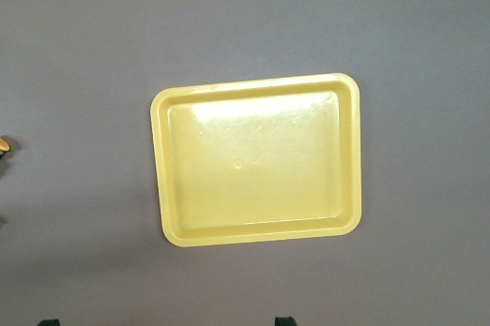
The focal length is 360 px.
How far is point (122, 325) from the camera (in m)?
0.68
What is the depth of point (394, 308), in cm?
64.5
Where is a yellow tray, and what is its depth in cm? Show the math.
Position in the image: (258, 155)
Opposite edges: (157, 169), (359, 152)
Apparent size = sqrt((359 - 157)^2 + (169 - 152)^2) = 203 px
Physical size: about 33.0 cm
Distance = focal length * physical size / apparent size = 360 * 33.0 / 203 = 58.5 cm
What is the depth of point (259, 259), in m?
0.64
